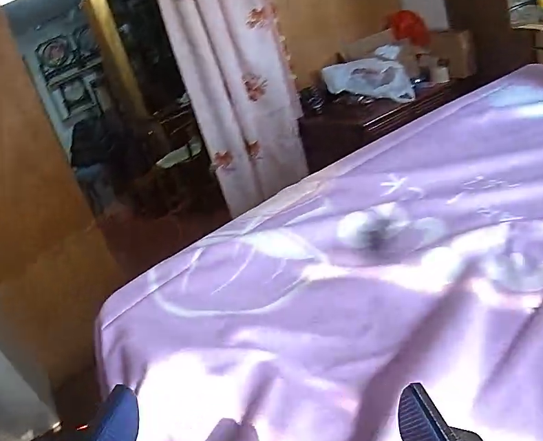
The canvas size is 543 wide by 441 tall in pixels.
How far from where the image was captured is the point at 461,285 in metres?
0.26

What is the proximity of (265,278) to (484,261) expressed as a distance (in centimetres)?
16.6

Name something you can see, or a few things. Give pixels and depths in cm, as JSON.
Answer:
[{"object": "pink tablecloth", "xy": [407, 294], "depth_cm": 26.7}]

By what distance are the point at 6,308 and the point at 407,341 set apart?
1631 mm

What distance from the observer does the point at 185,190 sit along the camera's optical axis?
3.19 metres

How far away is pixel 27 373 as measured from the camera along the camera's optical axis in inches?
48.76

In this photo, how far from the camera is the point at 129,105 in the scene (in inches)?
140.04

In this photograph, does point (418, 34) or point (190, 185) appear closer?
point (418, 34)

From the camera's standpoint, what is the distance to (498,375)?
0.629 feet

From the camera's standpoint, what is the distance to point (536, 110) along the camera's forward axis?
0.50 metres

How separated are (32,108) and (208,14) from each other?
0.81 metres

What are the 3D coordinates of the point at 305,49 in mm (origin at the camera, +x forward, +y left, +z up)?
(2000, -166, 859)

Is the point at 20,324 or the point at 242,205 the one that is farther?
the point at 242,205

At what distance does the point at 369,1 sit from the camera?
2.18 m

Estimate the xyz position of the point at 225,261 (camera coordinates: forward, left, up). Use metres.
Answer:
(0.353, 0.039, -0.034)

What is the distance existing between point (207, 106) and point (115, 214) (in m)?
2.03

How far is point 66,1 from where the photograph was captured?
12.151 feet

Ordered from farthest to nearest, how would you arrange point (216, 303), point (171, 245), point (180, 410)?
point (171, 245)
point (216, 303)
point (180, 410)
